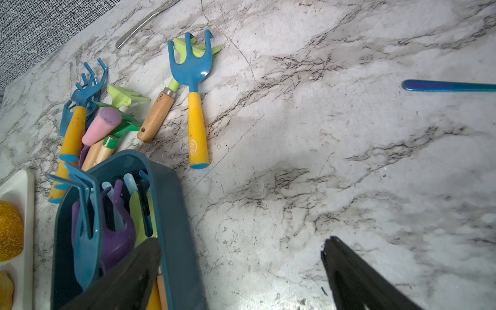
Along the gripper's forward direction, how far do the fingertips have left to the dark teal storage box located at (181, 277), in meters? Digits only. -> 0.041
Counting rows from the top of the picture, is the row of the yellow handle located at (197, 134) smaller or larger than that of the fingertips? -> smaller
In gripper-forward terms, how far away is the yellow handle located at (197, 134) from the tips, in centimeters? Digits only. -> 15.5
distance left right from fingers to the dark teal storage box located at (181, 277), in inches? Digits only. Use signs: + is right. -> -2.4
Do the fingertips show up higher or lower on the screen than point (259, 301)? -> higher
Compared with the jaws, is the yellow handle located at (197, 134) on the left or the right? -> left
